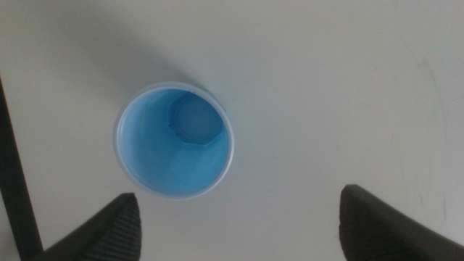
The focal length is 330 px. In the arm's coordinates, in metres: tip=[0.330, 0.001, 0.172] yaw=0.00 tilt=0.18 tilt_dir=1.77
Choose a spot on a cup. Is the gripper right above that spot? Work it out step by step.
Cup: pixel (175, 134)
Where the gripper would land: (243, 133)
Error right in the picture ≈ -0.056 m
Error up in the picture ≈ 0.002 m
Picture right, in the arm's axes = (cos(yaw), sin(yaw)) = (cos(0.00), sin(0.00)) = (1.000, 0.000)
Picture up, in the arm's axes = (-sin(yaw), cos(yaw)) = (0.000, 1.000)
Move = error right · picture right + error up · picture up = -0.056 · (1.000, 0.000) + 0.002 · (0.000, 1.000) = (-0.056, 0.002) m
New position = tip + move = (0.330, 0.001) + (-0.056, 0.002) = (0.274, 0.003) m
Length of the move = √((-0.056)² + 0.002²) = 0.056 m
Lined up (within 0.02 m)? 0.056 ≥ 0.02, so no
